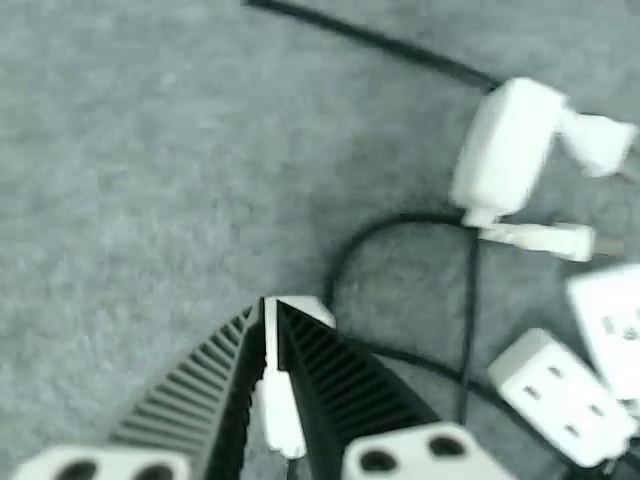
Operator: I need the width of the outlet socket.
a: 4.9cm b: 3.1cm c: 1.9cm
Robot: b
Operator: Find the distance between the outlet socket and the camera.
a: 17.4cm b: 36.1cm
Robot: a
